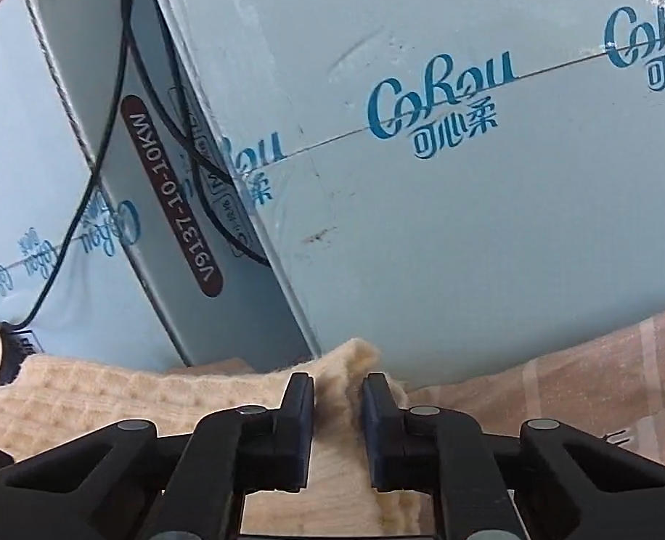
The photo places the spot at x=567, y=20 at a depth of 15 cm.
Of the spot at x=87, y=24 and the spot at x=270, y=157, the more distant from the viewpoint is the spot at x=87, y=24.
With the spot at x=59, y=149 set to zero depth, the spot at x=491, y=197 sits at -6 cm.
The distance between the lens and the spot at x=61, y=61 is 22 cm.
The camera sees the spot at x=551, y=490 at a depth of 7 cm.
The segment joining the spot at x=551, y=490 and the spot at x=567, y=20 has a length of 14 cm.
